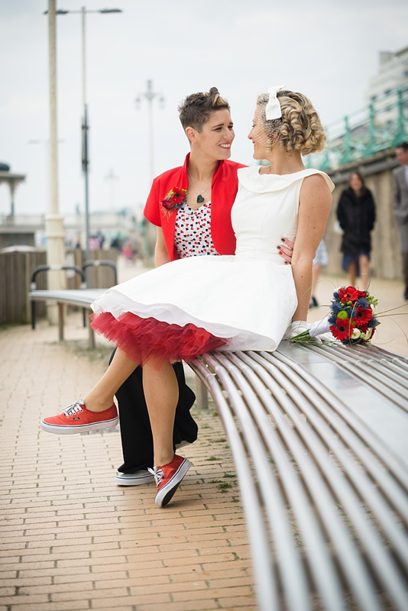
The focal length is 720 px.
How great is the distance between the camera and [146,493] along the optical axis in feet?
12.4

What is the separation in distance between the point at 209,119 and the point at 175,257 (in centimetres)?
83

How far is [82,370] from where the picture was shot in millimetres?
7602

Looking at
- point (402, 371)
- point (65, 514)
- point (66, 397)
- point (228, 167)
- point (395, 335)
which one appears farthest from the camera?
point (395, 335)

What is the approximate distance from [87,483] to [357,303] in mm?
1806

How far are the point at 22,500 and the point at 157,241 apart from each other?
5.42 feet

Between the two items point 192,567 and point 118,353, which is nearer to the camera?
point 192,567

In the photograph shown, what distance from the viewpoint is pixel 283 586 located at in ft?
5.37

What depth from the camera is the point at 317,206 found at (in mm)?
3534

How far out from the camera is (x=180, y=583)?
2.69 metres

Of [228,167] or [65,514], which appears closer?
[65,514]

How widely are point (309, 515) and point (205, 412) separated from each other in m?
3.96

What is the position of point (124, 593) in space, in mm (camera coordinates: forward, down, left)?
(2621, 1052, 288)

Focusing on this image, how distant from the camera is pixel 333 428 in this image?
2.22 metres

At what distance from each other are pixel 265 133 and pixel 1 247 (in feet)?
210

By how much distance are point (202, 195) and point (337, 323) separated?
1.30 m

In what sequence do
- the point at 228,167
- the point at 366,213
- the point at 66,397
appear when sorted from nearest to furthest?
the point at 228,167 < the point at 66,397 < the point at 366,213

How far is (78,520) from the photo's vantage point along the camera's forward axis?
339 cm

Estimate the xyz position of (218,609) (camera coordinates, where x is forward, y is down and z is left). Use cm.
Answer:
(248, 105, -5)

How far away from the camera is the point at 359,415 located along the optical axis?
222 centimetres

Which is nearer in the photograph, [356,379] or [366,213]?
[356,379]

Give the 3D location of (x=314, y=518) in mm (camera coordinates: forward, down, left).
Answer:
(1767, 525, -271)

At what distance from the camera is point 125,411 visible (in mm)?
3820
